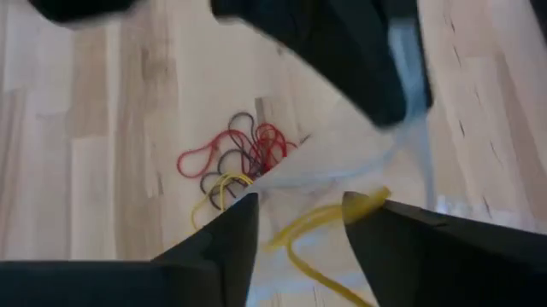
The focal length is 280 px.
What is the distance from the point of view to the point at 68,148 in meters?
0.321

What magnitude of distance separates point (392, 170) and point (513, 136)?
145 millimetres

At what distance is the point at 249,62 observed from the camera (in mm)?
337

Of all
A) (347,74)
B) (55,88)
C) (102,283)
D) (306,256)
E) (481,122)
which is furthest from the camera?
(55,88)

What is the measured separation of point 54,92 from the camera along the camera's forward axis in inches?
13.23

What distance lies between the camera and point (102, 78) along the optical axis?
13.32 inches

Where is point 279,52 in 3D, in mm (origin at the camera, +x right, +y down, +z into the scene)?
(5, -126, 339)

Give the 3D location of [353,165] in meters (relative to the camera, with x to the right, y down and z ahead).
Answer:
(0.088, 0.012, 0.309)

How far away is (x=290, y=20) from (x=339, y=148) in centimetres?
24.0

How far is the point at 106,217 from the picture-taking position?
305mm

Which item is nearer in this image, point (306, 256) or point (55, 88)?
point (306, 256)

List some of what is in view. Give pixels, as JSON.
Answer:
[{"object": "yellow rubber band", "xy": [329, 217]}]

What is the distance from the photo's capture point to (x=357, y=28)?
2.63 inches

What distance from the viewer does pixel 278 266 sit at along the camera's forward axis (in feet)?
0.952

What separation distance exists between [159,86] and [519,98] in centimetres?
42.6

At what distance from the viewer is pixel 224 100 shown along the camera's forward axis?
0.328m

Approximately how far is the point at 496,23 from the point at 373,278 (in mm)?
408

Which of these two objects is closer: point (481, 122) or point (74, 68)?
point (481, 122)
